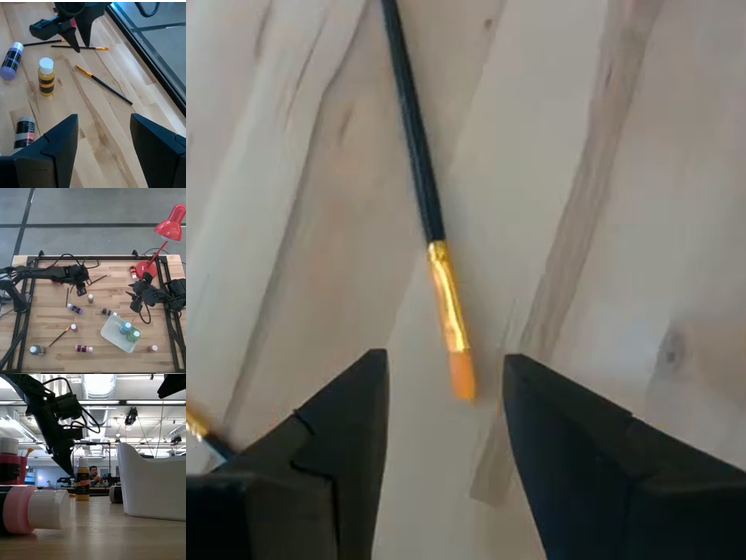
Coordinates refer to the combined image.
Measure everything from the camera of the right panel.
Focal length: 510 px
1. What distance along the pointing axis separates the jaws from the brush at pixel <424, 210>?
Around 82 millimeters forward.
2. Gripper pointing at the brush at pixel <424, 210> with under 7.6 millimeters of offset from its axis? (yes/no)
no
